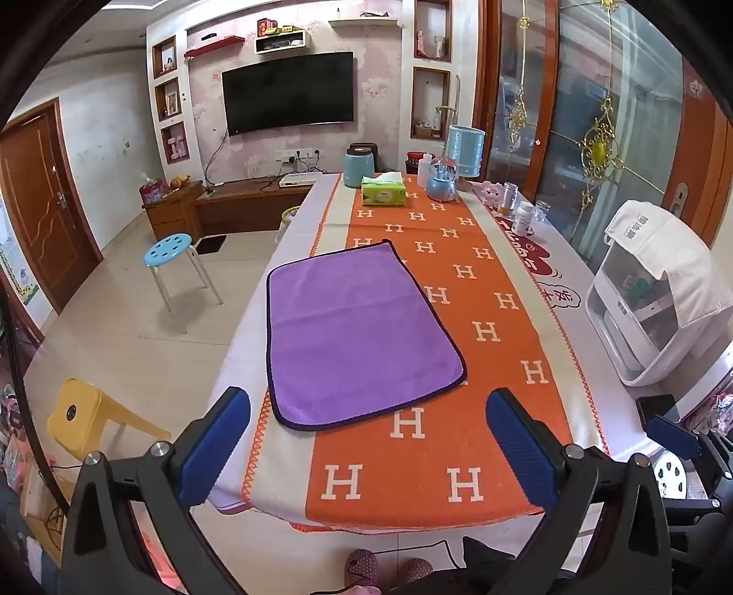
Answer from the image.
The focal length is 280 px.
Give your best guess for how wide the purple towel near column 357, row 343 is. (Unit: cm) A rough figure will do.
I'd put it at 29 cm.
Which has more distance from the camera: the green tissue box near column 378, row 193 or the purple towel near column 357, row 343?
The green tissue box, it's more distant.
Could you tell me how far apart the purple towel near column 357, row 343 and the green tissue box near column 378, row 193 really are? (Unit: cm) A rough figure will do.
Best guess: 54 cm.
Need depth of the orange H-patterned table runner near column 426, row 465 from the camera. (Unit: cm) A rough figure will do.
30 cm from the camera.
